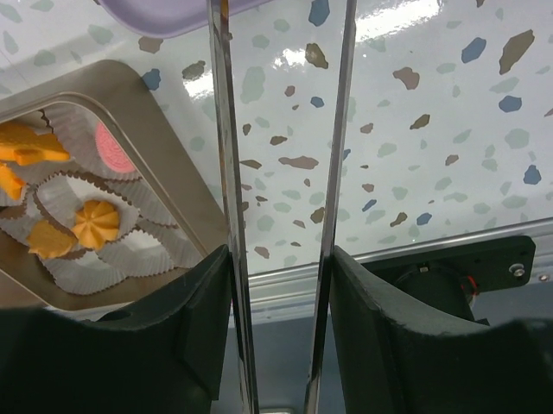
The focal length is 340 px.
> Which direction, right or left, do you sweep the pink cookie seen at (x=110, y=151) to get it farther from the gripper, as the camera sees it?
left
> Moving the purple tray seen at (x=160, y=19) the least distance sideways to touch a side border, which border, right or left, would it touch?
left
